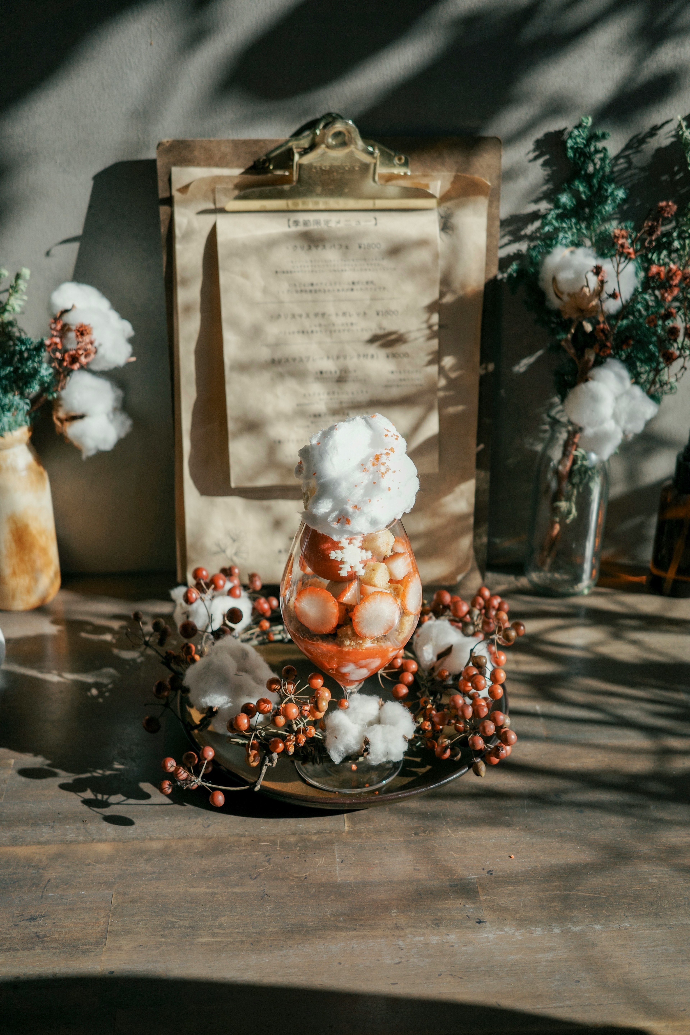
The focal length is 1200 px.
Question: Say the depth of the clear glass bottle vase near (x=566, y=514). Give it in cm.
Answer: It's 86.3 cm away.

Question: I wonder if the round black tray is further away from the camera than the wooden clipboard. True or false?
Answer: False.

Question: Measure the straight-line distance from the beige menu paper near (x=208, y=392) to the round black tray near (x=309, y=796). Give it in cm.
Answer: Straight line: 30.1 cm.

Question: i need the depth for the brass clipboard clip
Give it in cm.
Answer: Around 79.0 cm.

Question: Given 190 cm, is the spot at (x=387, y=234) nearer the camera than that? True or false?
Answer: True.

